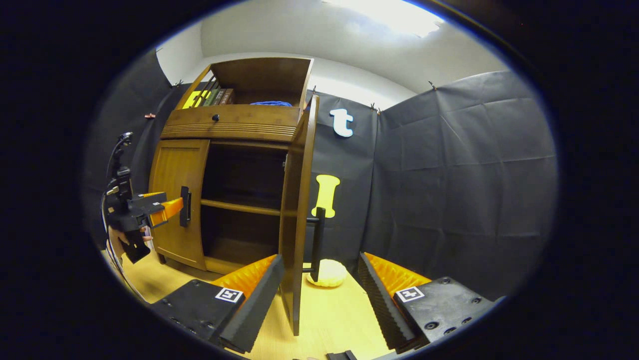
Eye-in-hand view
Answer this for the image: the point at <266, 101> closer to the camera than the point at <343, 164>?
yes
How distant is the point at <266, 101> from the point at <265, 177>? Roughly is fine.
56 centimetres
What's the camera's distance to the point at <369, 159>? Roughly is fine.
121 centimetres
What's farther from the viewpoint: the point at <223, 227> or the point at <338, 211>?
the point at <338, 211>
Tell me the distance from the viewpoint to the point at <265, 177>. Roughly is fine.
80 centimetres
